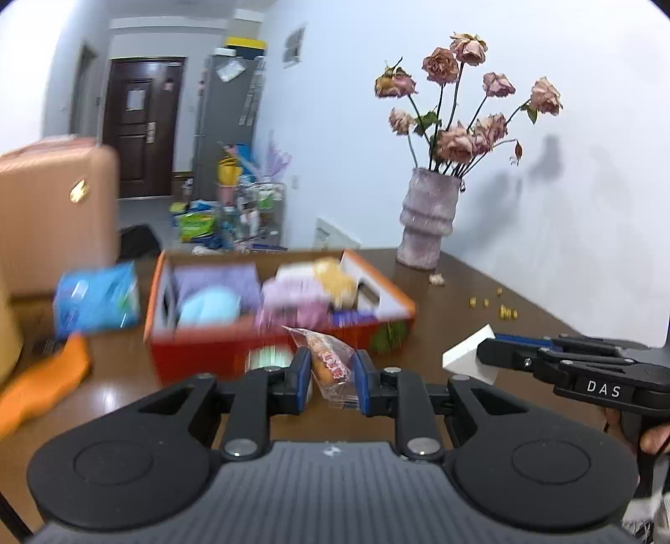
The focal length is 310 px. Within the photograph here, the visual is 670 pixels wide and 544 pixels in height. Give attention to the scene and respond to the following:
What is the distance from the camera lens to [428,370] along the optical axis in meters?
0.40

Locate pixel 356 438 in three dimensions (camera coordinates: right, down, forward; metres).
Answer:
(0.022, 0.158, 0.282)

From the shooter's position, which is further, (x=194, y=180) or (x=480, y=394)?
(x=194, y=180)

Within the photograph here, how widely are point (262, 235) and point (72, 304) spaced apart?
1.89 m

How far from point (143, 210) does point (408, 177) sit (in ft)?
11.51

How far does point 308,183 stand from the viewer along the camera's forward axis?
1.77m

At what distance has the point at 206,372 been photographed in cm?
30.4

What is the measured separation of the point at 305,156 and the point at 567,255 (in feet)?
5.13

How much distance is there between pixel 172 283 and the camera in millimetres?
434

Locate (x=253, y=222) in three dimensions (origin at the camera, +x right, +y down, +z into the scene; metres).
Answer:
(-0.556, -0.397, 2.086)

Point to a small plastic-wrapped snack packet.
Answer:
(329, 359)

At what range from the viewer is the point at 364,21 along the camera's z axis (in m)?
1.13

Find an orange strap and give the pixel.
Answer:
(45, 376)

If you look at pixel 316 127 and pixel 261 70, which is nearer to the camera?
pixel 316 127

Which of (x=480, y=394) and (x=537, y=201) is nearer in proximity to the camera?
(x=480, y=394)

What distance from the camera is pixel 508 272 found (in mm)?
747

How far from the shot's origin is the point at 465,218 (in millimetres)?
860

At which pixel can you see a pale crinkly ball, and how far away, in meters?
[268, 357], 0.304 meters

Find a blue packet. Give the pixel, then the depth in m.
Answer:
(96, 301), 0.328 m

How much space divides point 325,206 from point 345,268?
1.12m

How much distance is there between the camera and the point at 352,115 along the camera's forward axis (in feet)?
4.36
